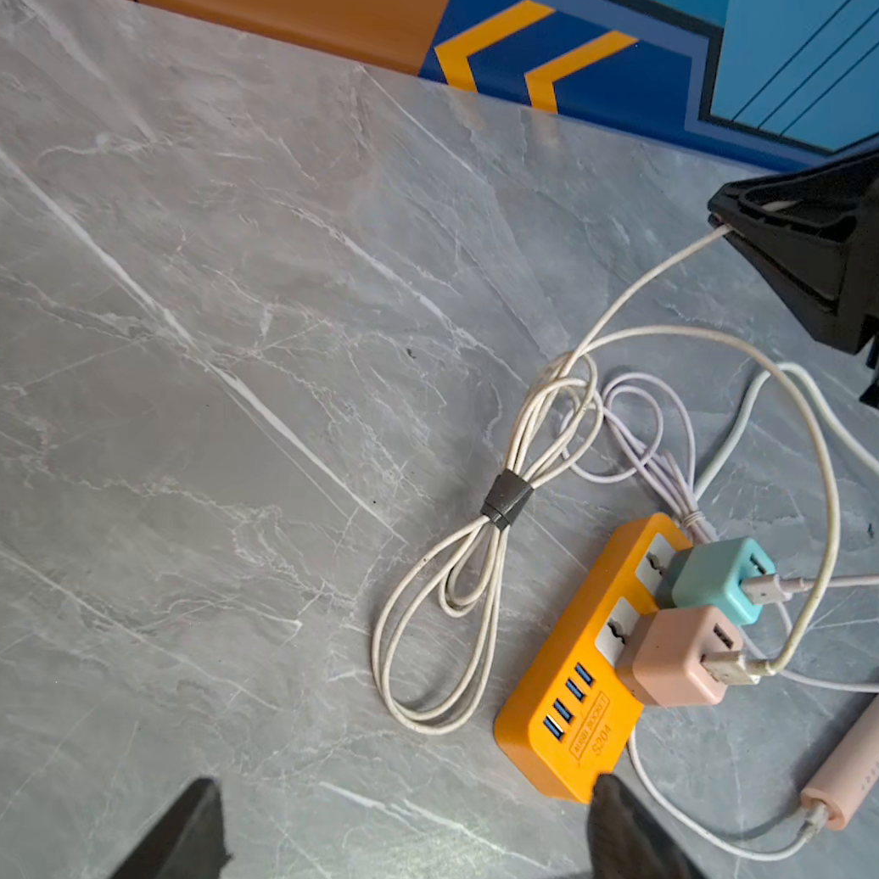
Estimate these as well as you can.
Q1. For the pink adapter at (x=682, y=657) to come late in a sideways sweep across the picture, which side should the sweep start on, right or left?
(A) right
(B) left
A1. (B) left

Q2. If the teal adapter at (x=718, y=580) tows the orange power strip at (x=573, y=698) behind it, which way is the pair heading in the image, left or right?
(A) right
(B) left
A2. (A) right

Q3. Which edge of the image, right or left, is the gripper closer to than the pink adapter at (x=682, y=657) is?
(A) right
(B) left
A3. (B) left

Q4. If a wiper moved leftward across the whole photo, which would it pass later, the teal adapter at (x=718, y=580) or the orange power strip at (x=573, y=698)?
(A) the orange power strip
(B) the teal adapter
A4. (A) the orange power strip

